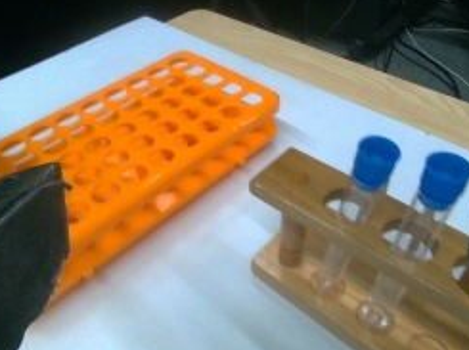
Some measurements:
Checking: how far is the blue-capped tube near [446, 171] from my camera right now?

150 mm

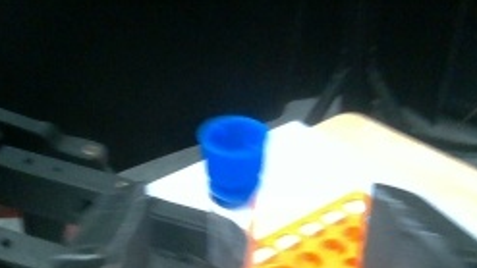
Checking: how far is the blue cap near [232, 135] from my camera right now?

105 mm

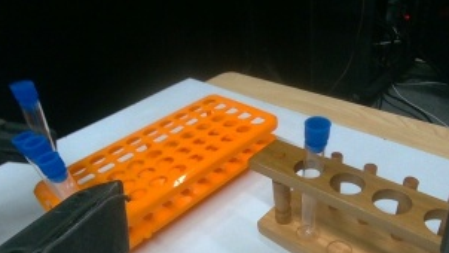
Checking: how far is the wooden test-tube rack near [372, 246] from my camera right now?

255 mm

